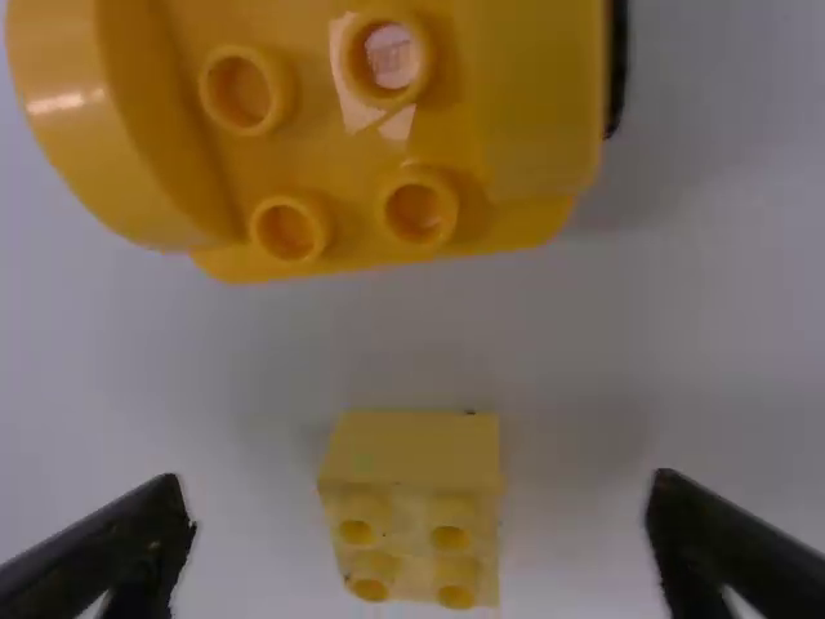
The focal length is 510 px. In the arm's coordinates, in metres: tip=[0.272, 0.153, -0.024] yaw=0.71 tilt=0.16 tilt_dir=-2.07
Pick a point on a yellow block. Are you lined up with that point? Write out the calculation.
Yellow block: at (410, 484)
Where the gripper would land: (417, 500)
Offset right in the image ~ 0.000 m
Offset up in the image ~ 0.011 m
Image right, in the arm's axes = (cos(yaw), sin(yaw)) = (cos(0.71), sin(0.71)) = (0.758, 0.652)
Image up, in the arm's axes = (-sin(yaw), cos(yaw)) = (-0.652, 0.758)
Move = offset right * image right + offset up * image up = 0.000 * (0.758, 0.652) + 0.011 * (-0.652, 0.758) = (-0.007, 0.008) m
Goal = tip + move = (0.272, 0.153) + (-0.007, 0.008) = (0.265, 0.161) m
Distance to move = sqrt((-0.007)**2 + 0.008**2) = 0.011 m
Lined up (within 0.02 m)? 0.011 < 0.02, so yes
